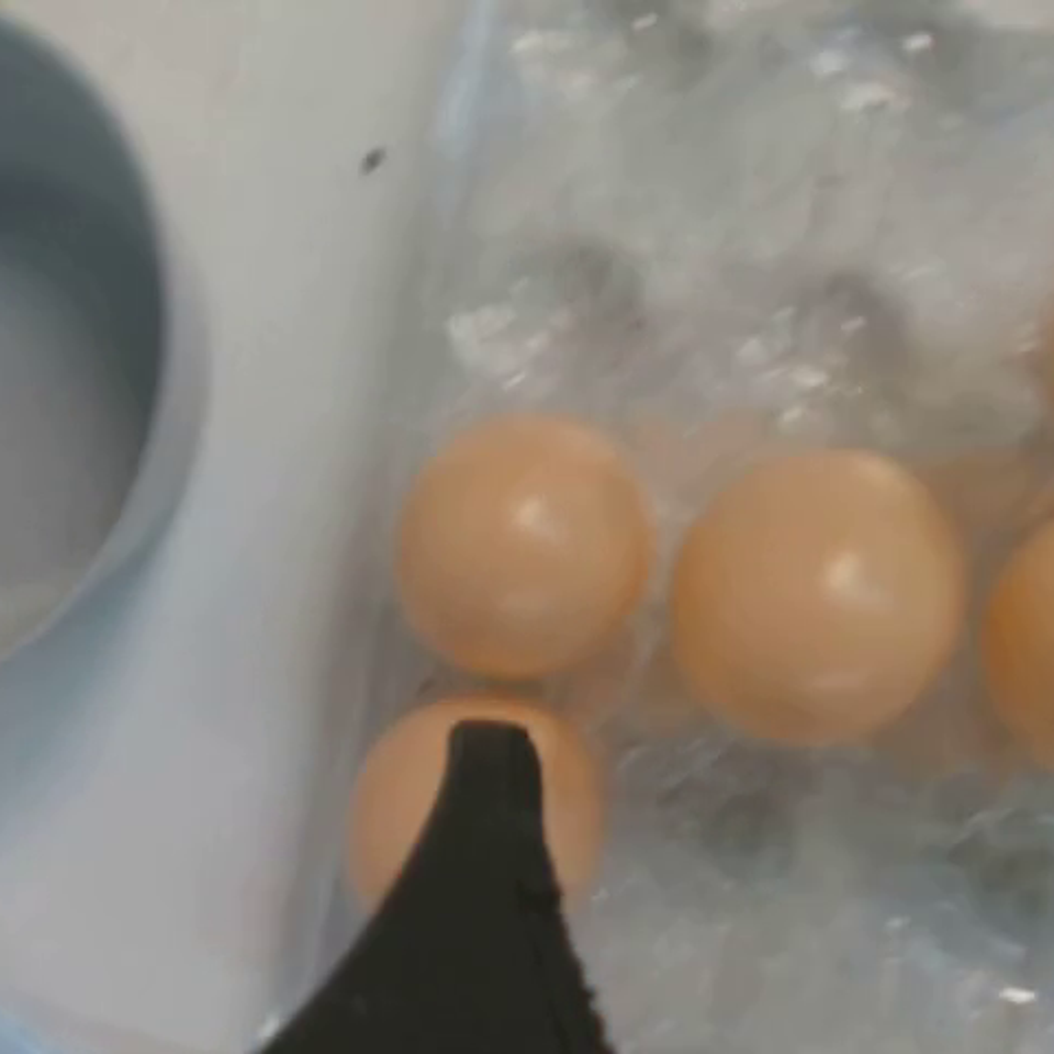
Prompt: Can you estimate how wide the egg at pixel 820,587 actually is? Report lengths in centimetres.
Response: Close to 4.5 cm.

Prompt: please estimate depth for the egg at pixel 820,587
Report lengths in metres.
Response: Roughly 0.204 m from the viewpoint.

